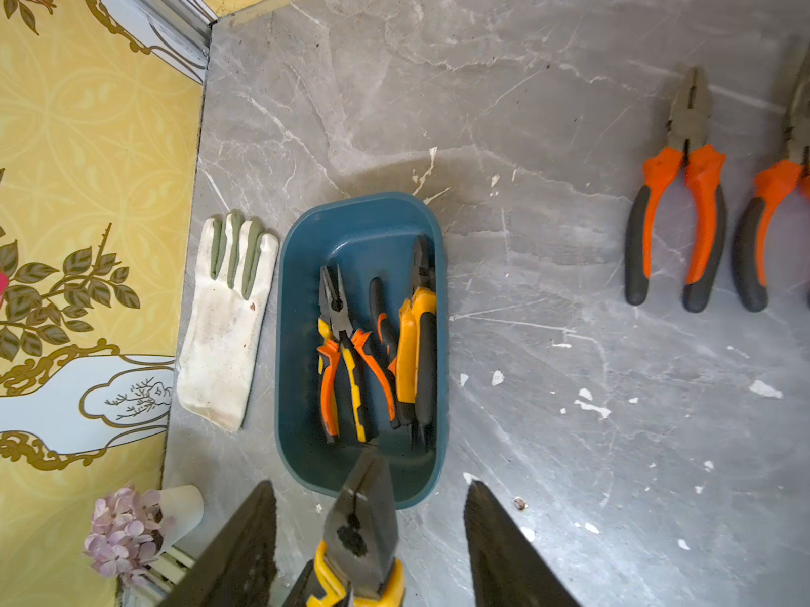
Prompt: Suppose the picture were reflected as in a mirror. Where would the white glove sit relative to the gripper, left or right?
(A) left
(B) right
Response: (B)

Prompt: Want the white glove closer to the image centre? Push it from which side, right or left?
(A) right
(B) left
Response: (B)

